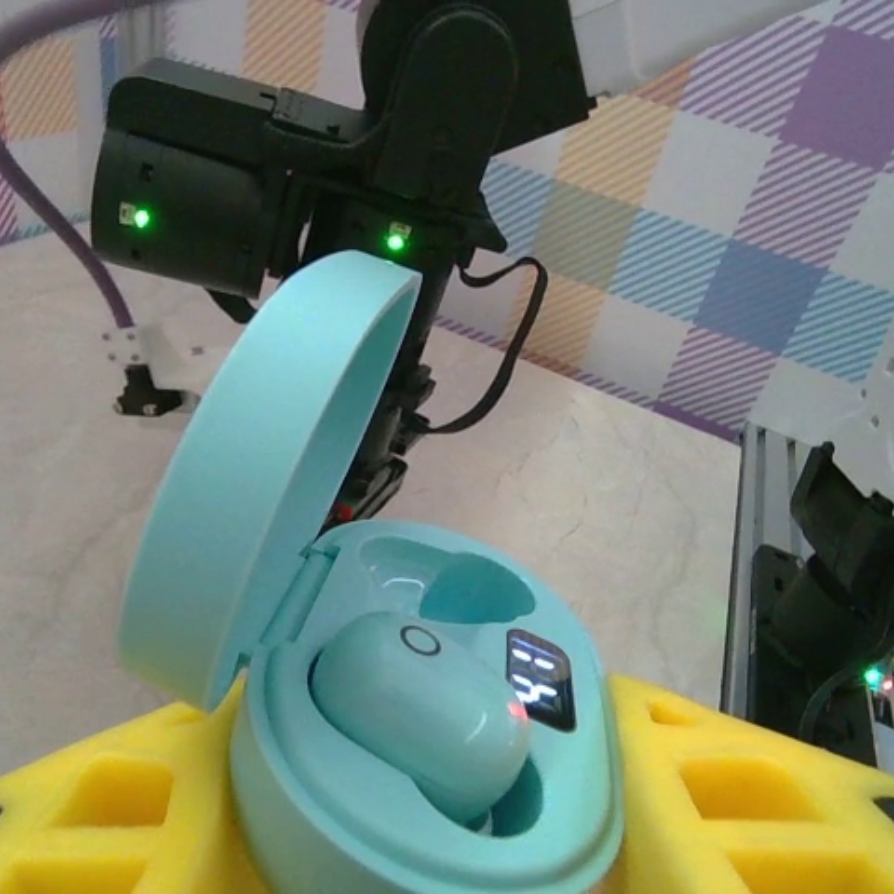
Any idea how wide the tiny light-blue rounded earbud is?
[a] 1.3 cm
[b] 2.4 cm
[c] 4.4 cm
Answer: [a] 1.3 cm
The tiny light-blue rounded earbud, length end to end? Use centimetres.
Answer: 2.0 cm
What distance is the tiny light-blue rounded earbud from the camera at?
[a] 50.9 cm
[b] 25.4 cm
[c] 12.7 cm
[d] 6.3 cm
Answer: [d] 6.3 cm
